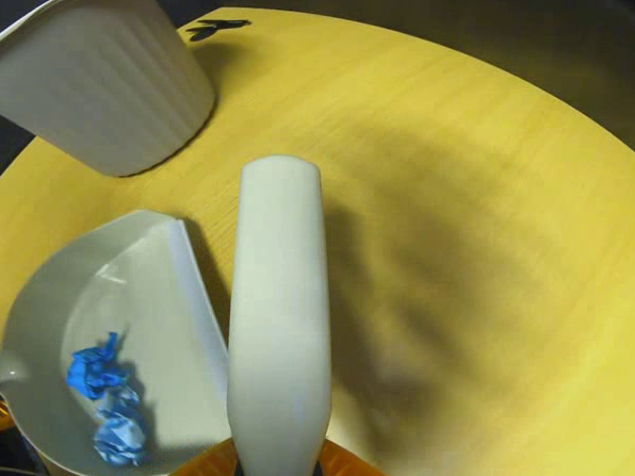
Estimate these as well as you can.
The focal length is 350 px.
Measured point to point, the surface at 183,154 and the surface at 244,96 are 3 inches apart.
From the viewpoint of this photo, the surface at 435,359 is 7 inches away.
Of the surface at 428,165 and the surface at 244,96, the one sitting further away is the surface at 244,96.
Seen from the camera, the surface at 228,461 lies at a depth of 4 inches.
